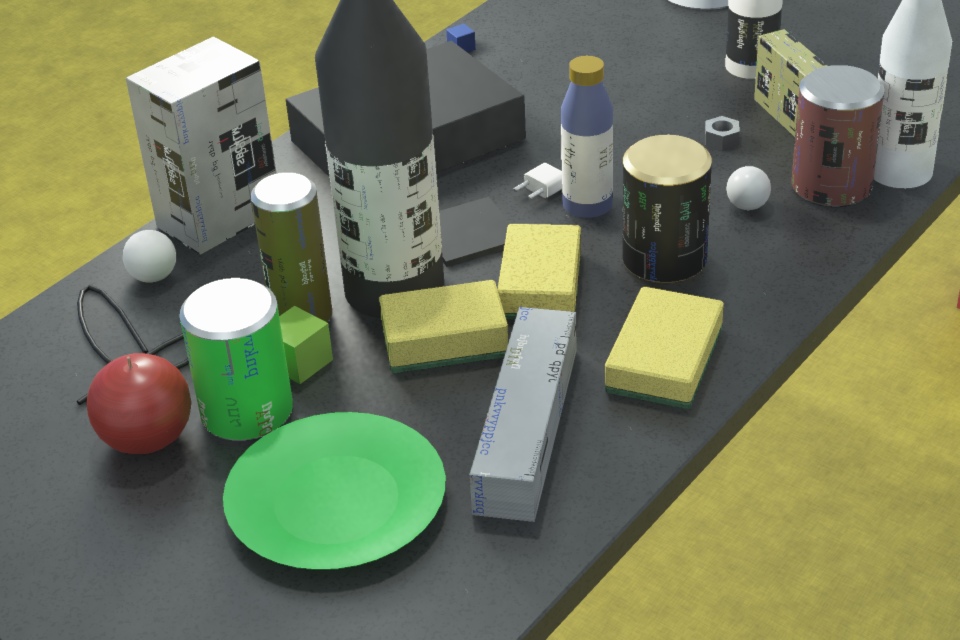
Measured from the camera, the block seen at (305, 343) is one hundred thirty-two centimetres away.
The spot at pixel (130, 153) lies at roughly three hundred thirty-three centimetres from the camera.
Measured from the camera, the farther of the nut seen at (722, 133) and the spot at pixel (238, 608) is the nut seen at (722, 133).
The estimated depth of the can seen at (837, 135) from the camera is one hundred forty-four centimetres.
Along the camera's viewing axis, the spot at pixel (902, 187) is one hundred fifty-one centimetres out.
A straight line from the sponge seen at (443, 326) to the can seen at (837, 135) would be forty centimetres long.
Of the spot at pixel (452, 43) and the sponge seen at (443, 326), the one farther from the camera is the spot at pixel (452, 43).
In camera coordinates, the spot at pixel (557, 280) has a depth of one hundred thirty-eight centimetres.
